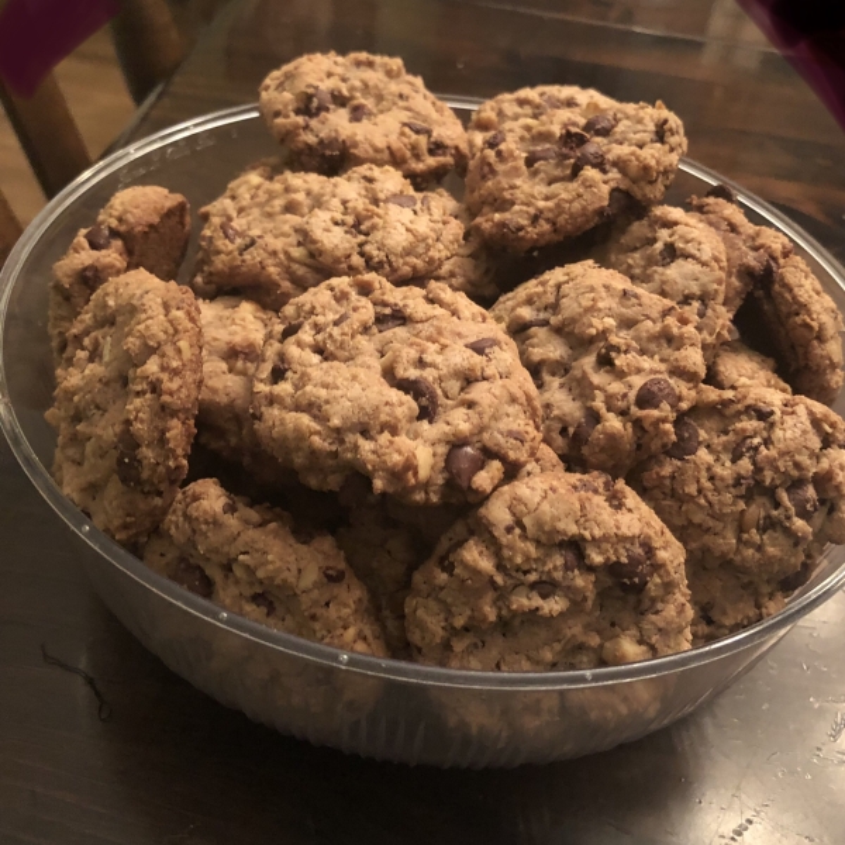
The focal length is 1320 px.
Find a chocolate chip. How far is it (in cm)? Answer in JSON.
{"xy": [128, 459], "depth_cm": 31.5}
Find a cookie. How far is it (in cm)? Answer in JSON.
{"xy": [396, 393], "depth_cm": 32.7}
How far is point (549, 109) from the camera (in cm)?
41.2
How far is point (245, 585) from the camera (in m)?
0.318
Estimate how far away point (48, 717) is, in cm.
35.2
